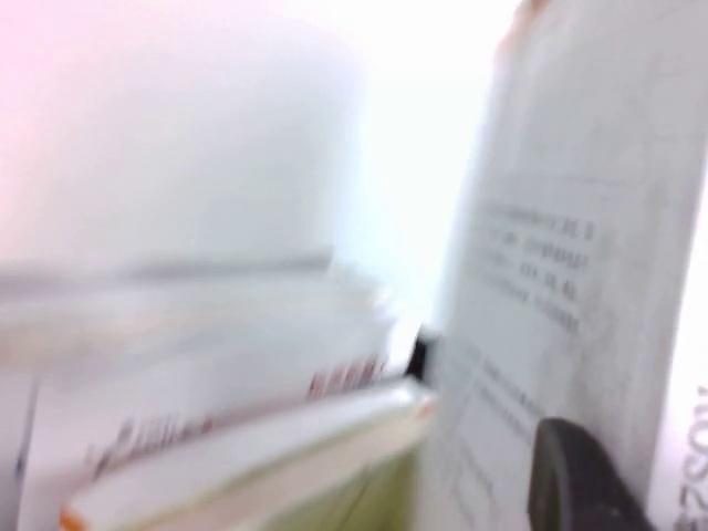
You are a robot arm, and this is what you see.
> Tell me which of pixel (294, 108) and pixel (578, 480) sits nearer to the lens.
pixel (578, 480)
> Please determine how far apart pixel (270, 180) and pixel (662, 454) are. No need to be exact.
359 mm
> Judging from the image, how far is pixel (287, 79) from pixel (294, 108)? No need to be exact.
20 mm
